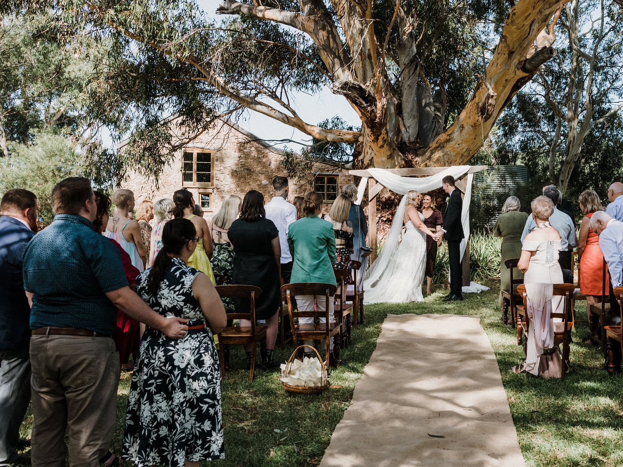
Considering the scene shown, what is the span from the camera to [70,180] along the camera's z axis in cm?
351

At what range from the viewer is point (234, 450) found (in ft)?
15.2

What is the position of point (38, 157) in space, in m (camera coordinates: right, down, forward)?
(-11.81, -3.31, 30.92)

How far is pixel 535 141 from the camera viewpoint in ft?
93.5

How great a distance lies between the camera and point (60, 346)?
11.0 ft

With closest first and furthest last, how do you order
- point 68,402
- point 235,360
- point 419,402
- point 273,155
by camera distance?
point 68,402 → point 419,402 → point 235,360 → point 273,155

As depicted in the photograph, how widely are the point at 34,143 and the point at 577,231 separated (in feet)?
94.2

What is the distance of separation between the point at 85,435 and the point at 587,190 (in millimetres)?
5368

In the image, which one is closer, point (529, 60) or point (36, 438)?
point (36, 438)

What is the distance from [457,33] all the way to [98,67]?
865 cm

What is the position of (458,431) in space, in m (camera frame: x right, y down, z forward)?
(1.07, 1.43, 4.89)

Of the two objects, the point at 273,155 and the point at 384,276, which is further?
the point at 273,155

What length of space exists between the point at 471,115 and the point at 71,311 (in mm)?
12776

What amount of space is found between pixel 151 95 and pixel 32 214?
1205cm

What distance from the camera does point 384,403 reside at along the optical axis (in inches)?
222

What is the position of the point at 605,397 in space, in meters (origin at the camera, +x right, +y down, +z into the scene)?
(2.45, 1.36, 5.52)

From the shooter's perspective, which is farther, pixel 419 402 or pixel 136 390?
pixel 419 402

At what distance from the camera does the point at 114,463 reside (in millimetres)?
4483

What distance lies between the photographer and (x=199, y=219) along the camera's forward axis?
6.63 meters

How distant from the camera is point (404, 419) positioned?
5.22 meters

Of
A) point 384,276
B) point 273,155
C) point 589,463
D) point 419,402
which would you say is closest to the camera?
point 589,463

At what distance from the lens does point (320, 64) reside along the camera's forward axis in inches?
680

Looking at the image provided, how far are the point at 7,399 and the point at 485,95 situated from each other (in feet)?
39.7
